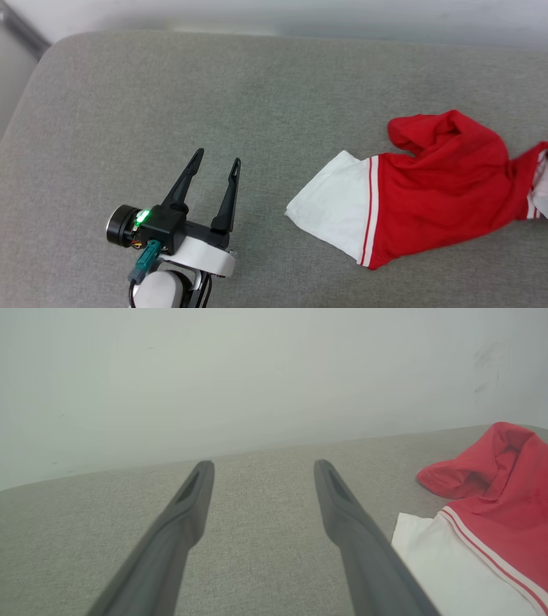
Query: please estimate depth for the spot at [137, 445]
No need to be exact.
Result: About 57 centimetres
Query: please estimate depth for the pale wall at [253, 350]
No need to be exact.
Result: About 52 centimetres
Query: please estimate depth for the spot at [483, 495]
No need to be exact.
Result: About 28 centimetres
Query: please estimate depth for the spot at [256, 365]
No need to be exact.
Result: About 54 centimetres
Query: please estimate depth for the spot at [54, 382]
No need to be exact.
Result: About 48 centimetres
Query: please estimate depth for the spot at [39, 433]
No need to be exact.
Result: About 52 centimetres
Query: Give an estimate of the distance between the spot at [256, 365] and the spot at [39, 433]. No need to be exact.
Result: About 49 centimetres
